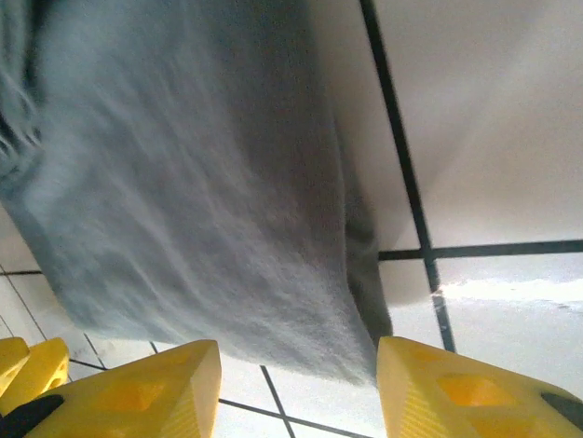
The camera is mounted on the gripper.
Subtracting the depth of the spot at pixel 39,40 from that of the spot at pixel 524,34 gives -63 mm.
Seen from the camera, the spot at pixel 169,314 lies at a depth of 181 mm.
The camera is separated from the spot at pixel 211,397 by 86 mm.
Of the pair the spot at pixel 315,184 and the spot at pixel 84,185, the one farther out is the spot at pixel 84,185.
